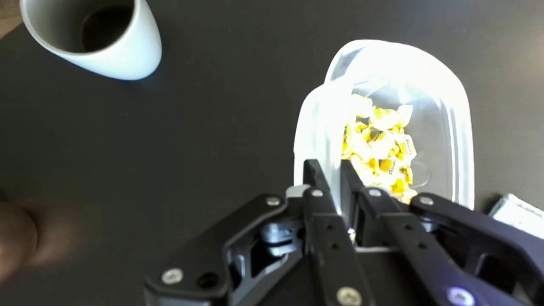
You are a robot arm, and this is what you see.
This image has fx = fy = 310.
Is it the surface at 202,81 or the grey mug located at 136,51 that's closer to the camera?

the grey mug located at 136,51

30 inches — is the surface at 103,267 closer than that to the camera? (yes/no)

yes

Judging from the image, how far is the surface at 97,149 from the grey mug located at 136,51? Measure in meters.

0.140 meters

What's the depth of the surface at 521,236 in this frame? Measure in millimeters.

100 millimeters

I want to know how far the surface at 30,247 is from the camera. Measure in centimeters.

32.2 centimeters

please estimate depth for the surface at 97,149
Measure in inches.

13.7 inches

